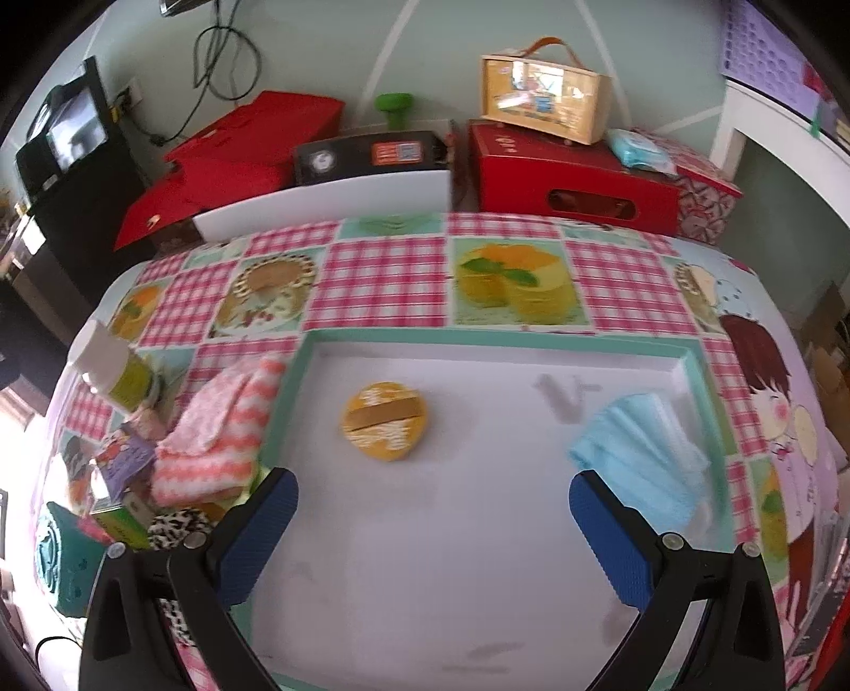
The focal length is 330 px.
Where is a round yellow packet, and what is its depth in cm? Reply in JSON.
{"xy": [385, 421], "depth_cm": 19.0}
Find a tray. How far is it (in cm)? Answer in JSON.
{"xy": [447, 567], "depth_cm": 15.9}
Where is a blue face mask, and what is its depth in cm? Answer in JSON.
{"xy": [636, 442], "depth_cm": 16.2}
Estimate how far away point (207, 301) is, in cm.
29.8
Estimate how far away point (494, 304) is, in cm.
26.1
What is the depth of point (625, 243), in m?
0.304
